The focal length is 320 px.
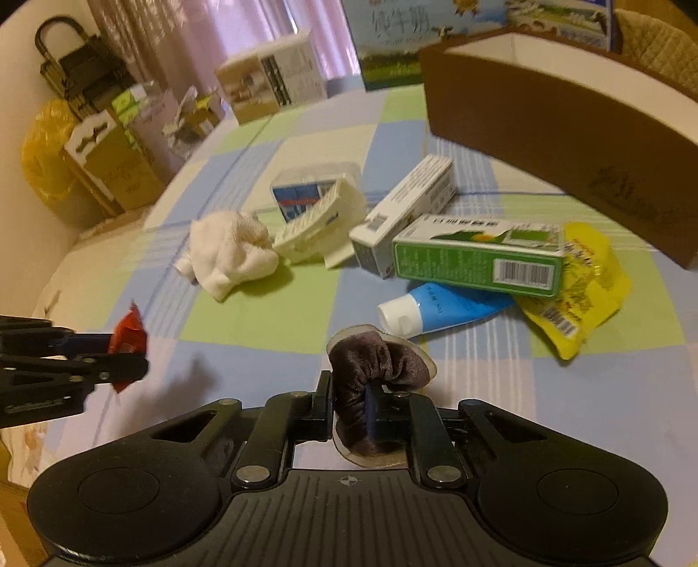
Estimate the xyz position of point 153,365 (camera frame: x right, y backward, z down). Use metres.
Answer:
(-0.187, -0.269, 0.060)

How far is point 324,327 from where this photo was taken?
248 millimetres

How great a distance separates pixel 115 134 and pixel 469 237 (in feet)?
4.346

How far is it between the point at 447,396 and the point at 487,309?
67mm

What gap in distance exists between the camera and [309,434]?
3.47 inches

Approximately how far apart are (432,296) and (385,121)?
330 millimetres

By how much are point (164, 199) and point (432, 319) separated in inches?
18.97

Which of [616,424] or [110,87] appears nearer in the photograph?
[616,424]

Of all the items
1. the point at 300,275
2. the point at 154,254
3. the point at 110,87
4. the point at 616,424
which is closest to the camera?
the point at 616,424

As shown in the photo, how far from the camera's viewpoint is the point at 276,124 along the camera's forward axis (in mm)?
508

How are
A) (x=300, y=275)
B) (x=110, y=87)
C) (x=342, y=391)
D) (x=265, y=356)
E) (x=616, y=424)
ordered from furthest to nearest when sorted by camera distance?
(x=110, y=87) > (x=300, y=275) > (x=265, y=356) > (x=616, y=424) > (x=342, y=391)

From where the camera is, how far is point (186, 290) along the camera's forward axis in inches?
12.41

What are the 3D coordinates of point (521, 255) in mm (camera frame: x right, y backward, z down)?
(102, -173, -28)

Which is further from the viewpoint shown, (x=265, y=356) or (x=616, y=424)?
(x=265, y=356)

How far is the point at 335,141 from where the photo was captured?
16.38 inches

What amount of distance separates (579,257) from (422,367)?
0.165 m

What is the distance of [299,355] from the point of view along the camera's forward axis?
0.785 ft

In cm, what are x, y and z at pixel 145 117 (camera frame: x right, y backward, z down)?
(-76.7, -91.2, -69.9)

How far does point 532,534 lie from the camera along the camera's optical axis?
3.7 centimetres

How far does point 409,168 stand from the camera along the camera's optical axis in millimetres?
341

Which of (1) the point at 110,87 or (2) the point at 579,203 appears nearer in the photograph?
(2) the point at 579,203

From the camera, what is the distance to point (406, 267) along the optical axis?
22.5 centimetres

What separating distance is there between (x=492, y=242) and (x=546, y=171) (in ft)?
0.562
